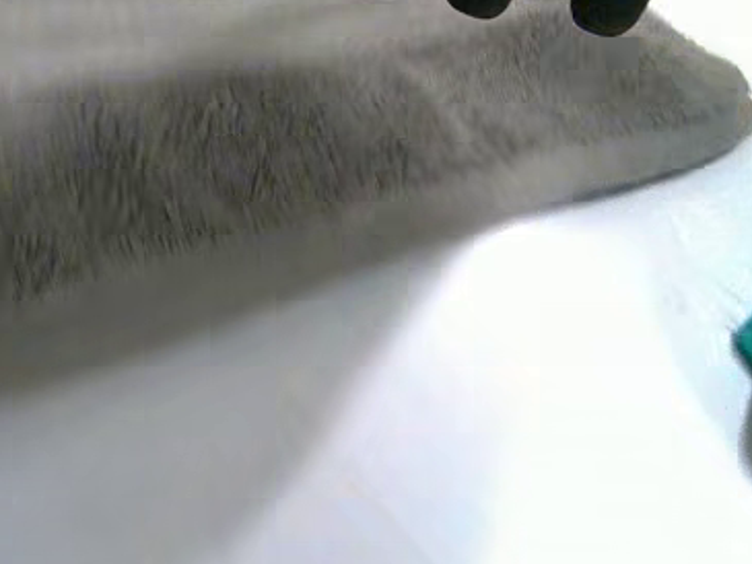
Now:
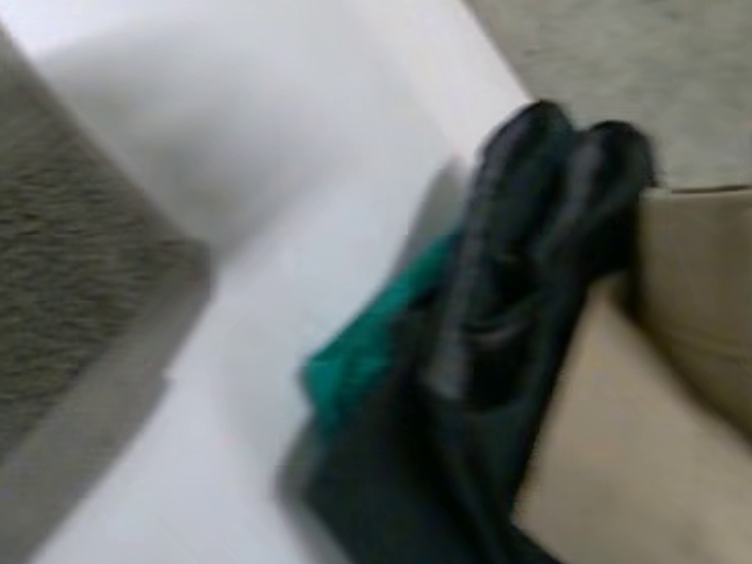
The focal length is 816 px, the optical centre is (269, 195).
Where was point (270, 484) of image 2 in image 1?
[738, 454]
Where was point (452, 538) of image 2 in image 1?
out of view
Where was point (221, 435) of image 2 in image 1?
[677, 403]
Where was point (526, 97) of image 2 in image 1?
out of view
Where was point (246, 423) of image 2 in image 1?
[697, 393]
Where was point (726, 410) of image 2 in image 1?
out of view
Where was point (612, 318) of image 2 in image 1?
out of view
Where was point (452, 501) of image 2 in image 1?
out of view
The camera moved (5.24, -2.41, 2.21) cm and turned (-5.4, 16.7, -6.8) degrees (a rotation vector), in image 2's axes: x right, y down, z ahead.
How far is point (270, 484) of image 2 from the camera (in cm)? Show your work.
Same point in image 1: (738, 454)
Lens distortion: small
With the camera's turn undone = (738, 454) rotated by (5.4, -16.7, 6.8) degrees = (429, 383)
Shift in x = 429 - 270 = 159 px
Pixels from centre = 429 - 269 = 160 px
Depth = (focal length × move right - pixels from centre × move ahead) / shift = (816 × 5.24 - 160 × 2.21) / 159 = (4275.84 - 353.6) / 159 = 3922.24 / 159 = 24.7 cm
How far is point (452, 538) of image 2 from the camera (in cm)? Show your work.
Same point in image 1: out of view, so can't triangulate
Estimated depth ≈ 20.3 cm
